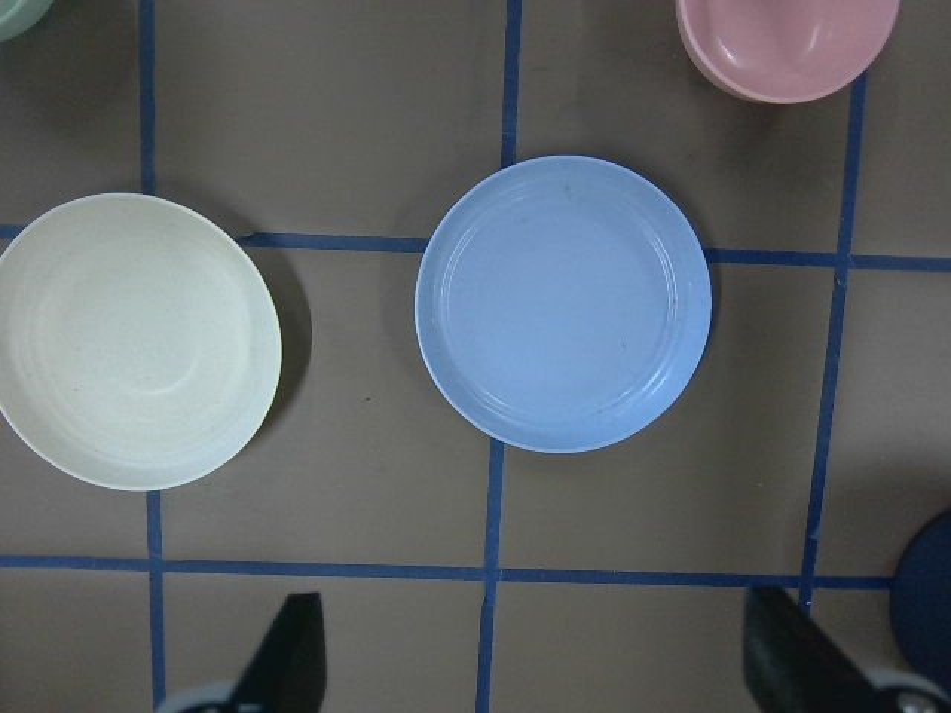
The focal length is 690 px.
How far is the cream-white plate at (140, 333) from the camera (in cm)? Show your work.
True size ≈ 20.2 cm
Edge pixels: (140, 195), (140, 489)
Size in the image = 489 - 195 = 294 px
Depth = focal length * true size / size in the image = 690 * 20.2 / 294 = 47.4 cm
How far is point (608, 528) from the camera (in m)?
0.515
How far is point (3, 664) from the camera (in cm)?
51.6
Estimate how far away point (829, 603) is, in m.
0.526
